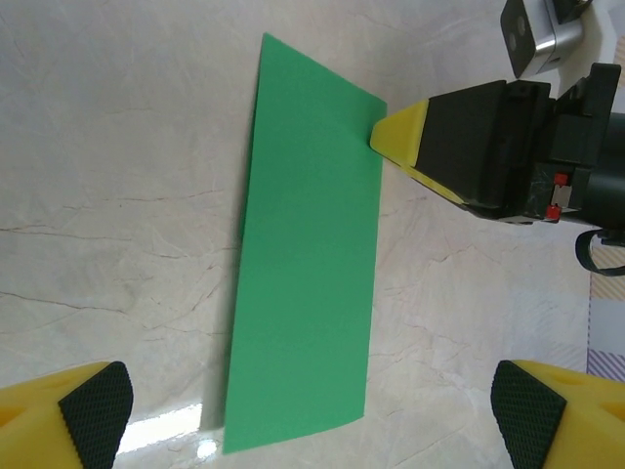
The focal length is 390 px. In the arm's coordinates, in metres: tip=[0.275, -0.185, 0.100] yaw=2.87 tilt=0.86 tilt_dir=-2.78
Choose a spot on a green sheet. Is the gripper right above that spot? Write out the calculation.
Green sheet: pixel (305, 292)
Going straight down, the gripper lands at: (167, 325)
Offset right in the picture ≈ 0.068 m
Offset up in the picture ≈ 0.008 m
Picture right, in the arm's axes = (cos(yaw), sin(yaw)) = (cos(2.87), sin(2.87)) = (-0.963, 0.268)
Picture up, in the arm's axes = (-sin(yaw), cos(yaw)) = (-0.268, -0.963)
Move = offset right * picture right + offset up * picture up = 0.068 * (-0.963, 0.268) + 0.008 * (-0.268, -0.963) = (-0.068, 0.011) m
Target = tip + move = (0.275, -0.185) + (-0.068, 0.011) = (0.207, -0.174) m
Distance to move = sqrt((-0.068)^2 + 0.011^2) = 0.069 m
Lined up (within 0.02 m)? 0.069 >= 0.02, so no
